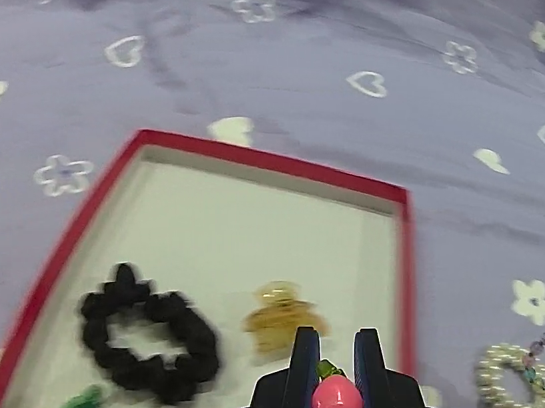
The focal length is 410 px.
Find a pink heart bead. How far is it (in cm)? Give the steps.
Location: (337, 398)
Endpoints: (312, 396), (361, 396)
Apparent size = 361 - 312 = 49 px
Physical size: about 1.1 cm
Distance = focal length * physical size / apparent size = 410 * 1.1 / 49 = 9.2 cm
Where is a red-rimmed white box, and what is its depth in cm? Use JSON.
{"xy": [214, 221], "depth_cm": 28.0}
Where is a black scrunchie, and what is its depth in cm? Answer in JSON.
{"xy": [173, 383], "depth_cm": 18.6}
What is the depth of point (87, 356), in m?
0.193
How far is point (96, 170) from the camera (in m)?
0.268
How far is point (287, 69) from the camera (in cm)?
37.4
